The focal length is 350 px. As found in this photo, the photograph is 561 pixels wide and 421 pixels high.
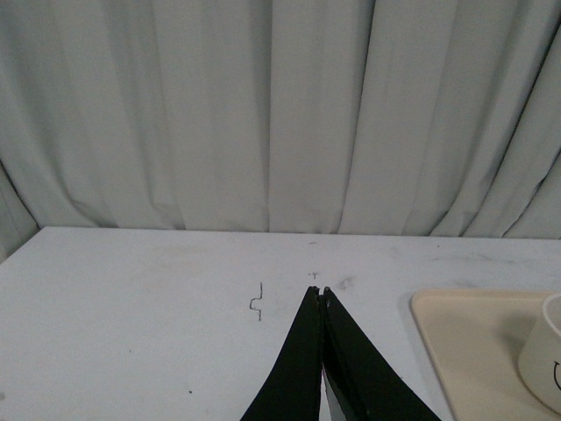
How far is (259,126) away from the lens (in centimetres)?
48.5

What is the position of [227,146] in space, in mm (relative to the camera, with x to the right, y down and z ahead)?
(-75, -99, 499)

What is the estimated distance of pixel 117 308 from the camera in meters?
0.452

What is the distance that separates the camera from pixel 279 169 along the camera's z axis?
518 millimetres

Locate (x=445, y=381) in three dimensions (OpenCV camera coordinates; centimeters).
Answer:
(17.2, 17.3, 36.1)

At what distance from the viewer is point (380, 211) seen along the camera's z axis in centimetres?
56.6

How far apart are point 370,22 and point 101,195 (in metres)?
0.469

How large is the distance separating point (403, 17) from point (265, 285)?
37.8 cm

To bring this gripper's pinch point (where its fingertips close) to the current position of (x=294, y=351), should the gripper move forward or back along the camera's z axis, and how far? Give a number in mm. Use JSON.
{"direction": "back", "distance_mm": 29}

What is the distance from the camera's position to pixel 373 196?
0.546 meters

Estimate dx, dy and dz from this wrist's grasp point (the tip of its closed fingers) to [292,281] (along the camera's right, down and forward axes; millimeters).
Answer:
(9, 73, 401)

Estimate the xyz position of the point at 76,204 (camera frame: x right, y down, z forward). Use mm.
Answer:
(-344, -18, 586)

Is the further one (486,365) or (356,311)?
(356,311)

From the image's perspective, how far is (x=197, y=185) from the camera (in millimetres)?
540

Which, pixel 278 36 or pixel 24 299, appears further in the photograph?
pixel 24 299

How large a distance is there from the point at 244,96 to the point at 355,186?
8.23 inches

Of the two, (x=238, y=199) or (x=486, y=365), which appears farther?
(x=238, y=199)

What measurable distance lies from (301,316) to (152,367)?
0.355 m

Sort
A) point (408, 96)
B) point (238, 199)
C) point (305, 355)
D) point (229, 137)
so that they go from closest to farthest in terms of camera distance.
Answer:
point (305, 355) < point (408, 96) < point (229, 137) < point (238, 199)

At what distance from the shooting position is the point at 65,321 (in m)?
0.432

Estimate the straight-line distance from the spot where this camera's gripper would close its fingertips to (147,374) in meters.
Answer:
0.340

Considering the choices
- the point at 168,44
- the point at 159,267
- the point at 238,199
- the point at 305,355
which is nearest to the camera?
the point at 305,355

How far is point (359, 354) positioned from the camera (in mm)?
72

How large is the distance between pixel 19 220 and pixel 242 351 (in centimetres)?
44.8

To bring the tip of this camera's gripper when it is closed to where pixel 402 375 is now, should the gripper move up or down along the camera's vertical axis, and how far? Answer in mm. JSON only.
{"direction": "down", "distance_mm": 150}

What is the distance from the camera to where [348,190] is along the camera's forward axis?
0.539m

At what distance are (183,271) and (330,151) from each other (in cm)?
27.7
